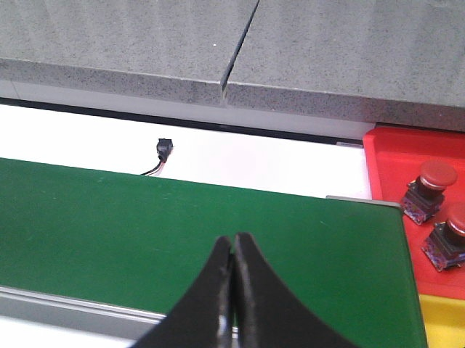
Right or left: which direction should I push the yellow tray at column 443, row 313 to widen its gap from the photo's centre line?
right
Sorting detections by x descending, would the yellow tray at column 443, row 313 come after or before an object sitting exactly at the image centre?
before
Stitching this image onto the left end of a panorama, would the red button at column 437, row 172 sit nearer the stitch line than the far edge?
yes
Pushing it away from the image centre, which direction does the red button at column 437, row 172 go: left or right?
right
